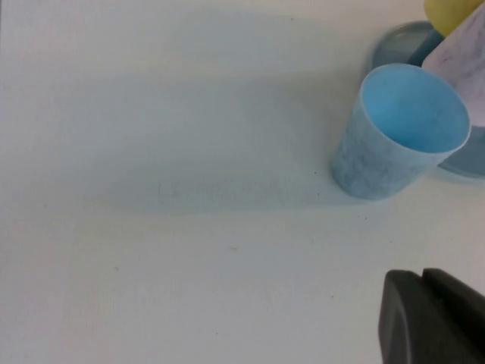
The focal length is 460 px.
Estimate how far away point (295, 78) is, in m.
0.440
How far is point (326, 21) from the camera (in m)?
0.492
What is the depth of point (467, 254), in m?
0.368
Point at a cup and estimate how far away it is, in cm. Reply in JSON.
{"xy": [410, 120], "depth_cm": 35.8}
